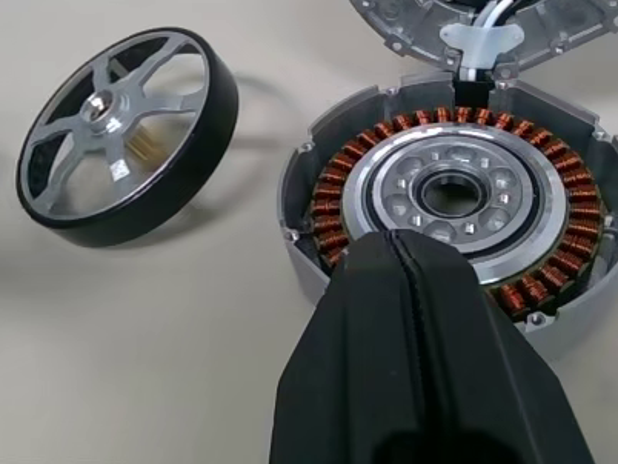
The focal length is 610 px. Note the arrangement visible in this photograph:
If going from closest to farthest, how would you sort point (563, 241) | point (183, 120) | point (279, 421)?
point (279, 421) < point (563, 241) < point (183, 120)

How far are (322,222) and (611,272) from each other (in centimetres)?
7.1

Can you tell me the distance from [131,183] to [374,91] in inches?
3.09

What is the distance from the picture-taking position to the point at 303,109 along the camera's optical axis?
228mm

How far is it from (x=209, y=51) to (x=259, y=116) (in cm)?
3.8

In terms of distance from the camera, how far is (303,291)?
0.176 m

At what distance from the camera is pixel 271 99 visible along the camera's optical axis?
0.235 metres

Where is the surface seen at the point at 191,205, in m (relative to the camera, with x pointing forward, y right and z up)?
(0.207, -0.040, 0.009)

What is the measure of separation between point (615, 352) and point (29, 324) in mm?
165

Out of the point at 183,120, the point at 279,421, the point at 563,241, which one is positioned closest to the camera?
the point at 279,421

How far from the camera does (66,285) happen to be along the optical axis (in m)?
0.196

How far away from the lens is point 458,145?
0.171m

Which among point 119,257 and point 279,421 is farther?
point 119,257

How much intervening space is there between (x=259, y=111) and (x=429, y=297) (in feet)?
0.560

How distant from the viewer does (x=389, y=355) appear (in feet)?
0.218

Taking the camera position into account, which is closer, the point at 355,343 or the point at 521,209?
the point at 355,343

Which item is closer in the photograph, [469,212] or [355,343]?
[355,343]

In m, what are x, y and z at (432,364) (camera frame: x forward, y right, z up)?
(0.066, 0.013, -0.014)

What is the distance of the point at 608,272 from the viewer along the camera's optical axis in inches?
5.61

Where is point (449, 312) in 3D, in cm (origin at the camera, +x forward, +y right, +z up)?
(7.1, 1.6, -0.9)

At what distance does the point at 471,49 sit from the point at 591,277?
0.074m

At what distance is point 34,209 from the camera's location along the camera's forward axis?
0.648 ft

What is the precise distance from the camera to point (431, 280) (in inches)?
2.99
